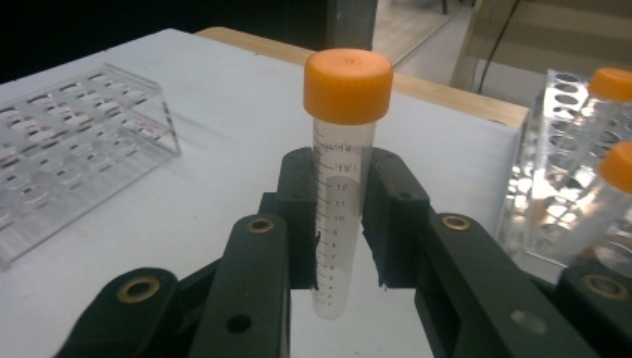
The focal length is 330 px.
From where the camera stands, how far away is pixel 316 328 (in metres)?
0.196

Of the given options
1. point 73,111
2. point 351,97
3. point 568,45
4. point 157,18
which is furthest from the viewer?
point 568,45

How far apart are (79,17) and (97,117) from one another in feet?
2.492

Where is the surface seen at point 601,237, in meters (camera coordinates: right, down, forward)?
(0.141, 0.029, 0.158)

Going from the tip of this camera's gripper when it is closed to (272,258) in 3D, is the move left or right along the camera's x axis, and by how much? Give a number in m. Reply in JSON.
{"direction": "left", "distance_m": 0.017}

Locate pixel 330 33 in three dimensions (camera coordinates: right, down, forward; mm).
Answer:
(67, -670, 1489)

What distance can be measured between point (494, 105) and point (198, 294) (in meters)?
0.471

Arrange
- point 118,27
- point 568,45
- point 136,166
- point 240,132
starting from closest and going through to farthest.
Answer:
1. point 136,166
2. point 240,132
3. point 118,27
4. point 568,45

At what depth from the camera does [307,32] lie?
4.777ft

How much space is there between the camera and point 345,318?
0.201 metres

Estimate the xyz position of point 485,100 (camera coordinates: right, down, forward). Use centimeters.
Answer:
(23.5, -10.8, 44.7)

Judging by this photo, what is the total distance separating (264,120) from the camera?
14.30 inches

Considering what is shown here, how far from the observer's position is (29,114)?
0.239 m

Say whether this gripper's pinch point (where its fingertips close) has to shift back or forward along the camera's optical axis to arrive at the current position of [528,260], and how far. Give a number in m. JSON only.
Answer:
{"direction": "forward", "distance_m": 0.042}

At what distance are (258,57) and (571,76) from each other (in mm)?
386

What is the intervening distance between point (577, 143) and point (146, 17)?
1.140m

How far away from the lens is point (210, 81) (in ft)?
1.410

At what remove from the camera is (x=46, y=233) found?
240mm

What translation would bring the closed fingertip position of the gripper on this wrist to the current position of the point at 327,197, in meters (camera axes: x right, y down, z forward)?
(-0.006, -0.001, -0.023)

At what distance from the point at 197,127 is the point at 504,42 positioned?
1.360 metres

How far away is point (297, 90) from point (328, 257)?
1.136ft

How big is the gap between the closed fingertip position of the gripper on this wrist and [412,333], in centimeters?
13.0

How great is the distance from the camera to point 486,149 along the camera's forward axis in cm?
33.0

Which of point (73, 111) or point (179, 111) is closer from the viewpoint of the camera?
point (73, 111)

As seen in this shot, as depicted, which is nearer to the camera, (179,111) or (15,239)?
(15,239)

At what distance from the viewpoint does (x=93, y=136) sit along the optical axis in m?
0.242
